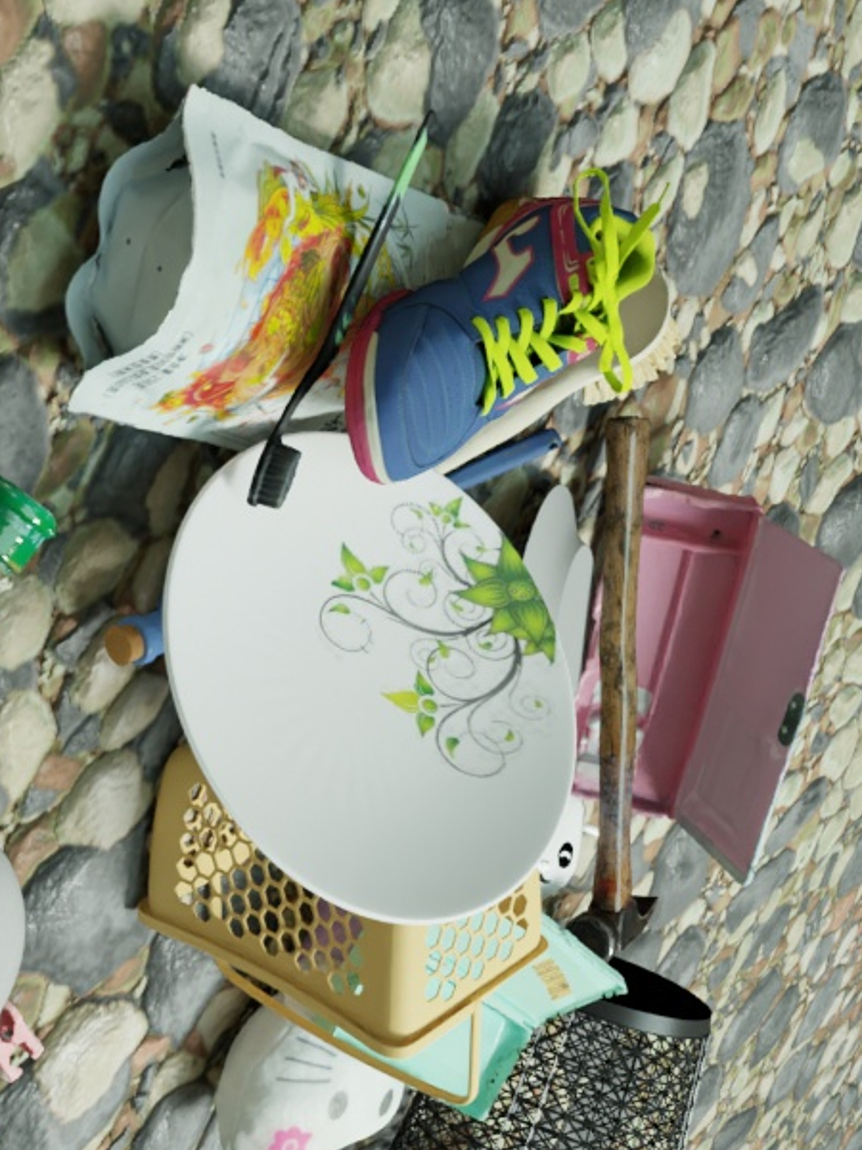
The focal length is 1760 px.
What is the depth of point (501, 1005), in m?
0.977
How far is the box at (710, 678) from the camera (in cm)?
113.4
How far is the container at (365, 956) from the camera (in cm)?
88.7
